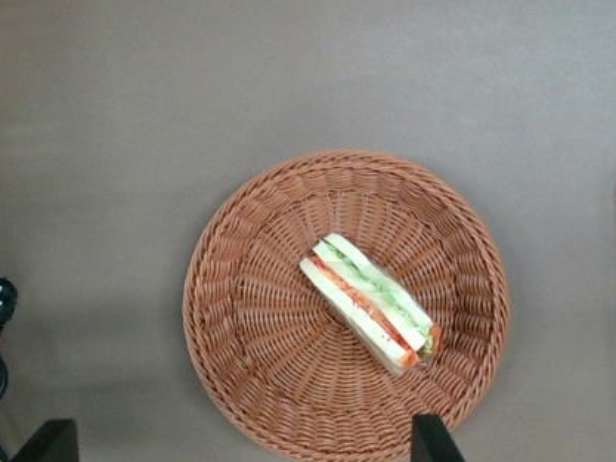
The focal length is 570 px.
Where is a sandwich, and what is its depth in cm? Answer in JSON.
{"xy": [371, 303], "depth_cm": 47.9}
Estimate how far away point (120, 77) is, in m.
0.549
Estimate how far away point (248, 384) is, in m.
0.556
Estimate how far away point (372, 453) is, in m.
0.530
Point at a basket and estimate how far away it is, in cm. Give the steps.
Location: (271, 315)
Edge pixels: (205, 389), (483, 227)
Apparent size = √((483 − 205)² + (389 − 227)²) = 322 px
Real size ≈ 29.2 cm
Depth = focal length × real size ÷ apparent size = 570 × 29.2 ÷ 322 = 51.7 cm
